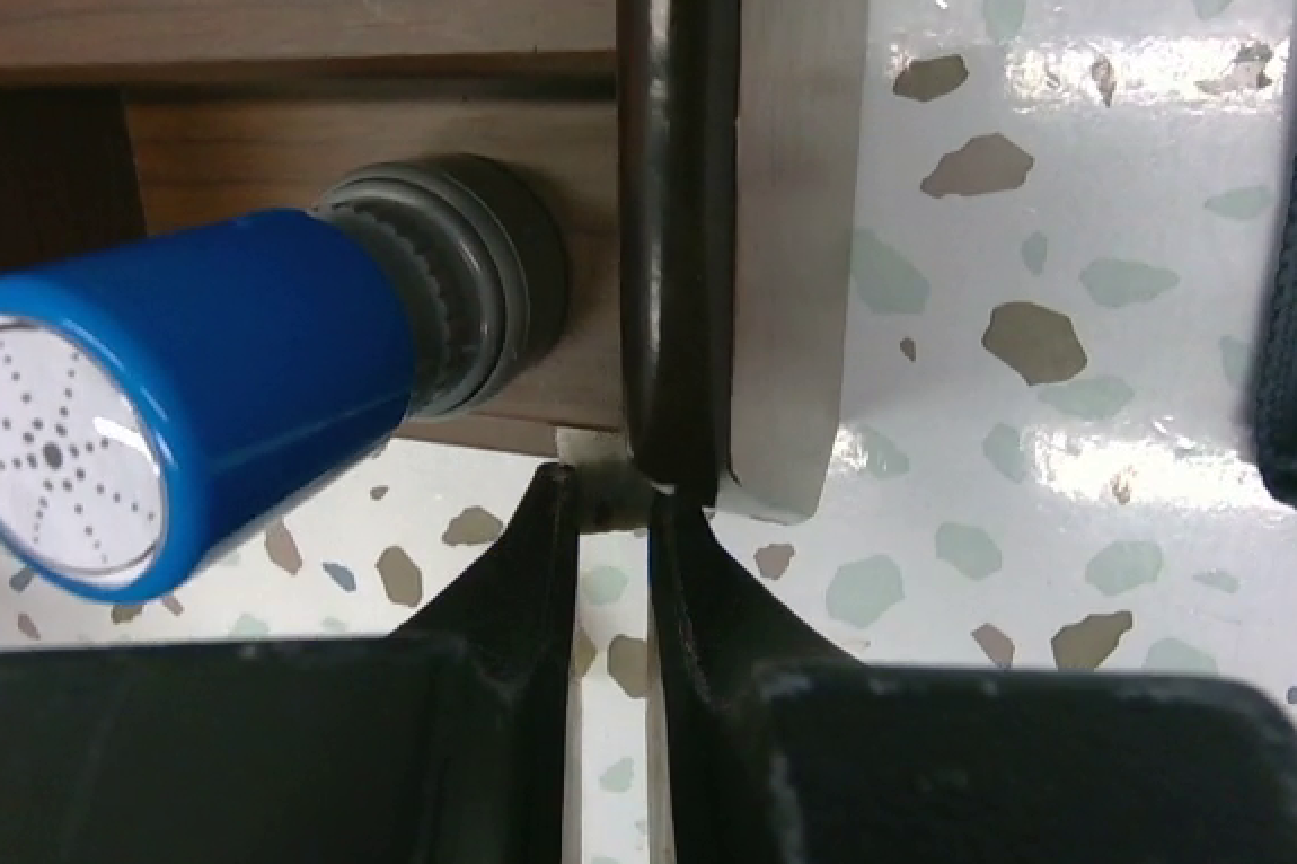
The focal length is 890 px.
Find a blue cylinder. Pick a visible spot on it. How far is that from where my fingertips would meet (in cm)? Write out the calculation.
Where the fingertips would meet: pixel (616, 490), depth ≈ 14.9 cm
Blue cylinder: pixel (138, 398), depth ≈ 6.3 cm
Forward = object depth − fingertip depth = 6.3 − 14.9 = -8.6 cm
Right of the fingertips ≈ -3.4 cm
Down from the fingertips ≈ -1.7 cm
Distance = √(forward² + right² + down²) = √((-8.6)² + (-3.4)² + (-1.7)²) = 9.4 cm
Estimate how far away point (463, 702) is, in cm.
4.0
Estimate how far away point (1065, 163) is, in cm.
17.3
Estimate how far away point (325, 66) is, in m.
0.08
